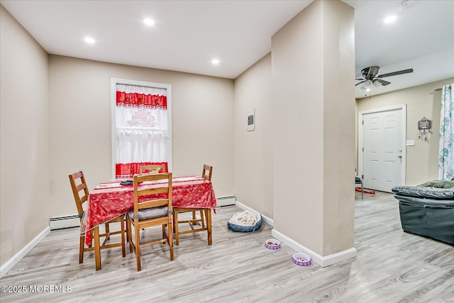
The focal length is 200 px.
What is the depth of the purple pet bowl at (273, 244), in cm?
245.8
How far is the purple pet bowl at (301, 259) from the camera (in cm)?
211.1
